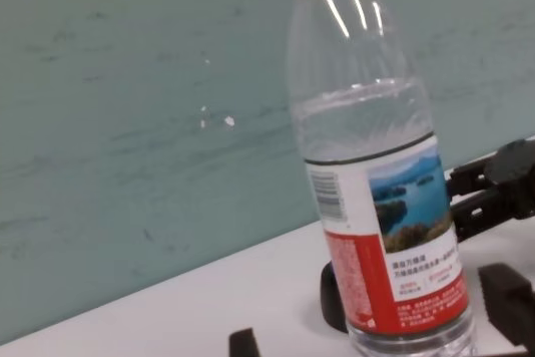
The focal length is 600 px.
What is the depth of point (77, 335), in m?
0.50
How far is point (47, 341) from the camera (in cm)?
50.0
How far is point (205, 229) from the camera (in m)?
0.57
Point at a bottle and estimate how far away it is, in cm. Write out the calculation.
Pixel: (361, 114)
Opposite edges: (308, 170), (436, 142)
Size in the image = √((436 − 308)² + (170 − 142)²) = 131 px
True size ≈ 5.9 cm
Depth = focal length × true size ÷ size in the image = 600 × 5.9 ÷ 131 = 27.0 cm
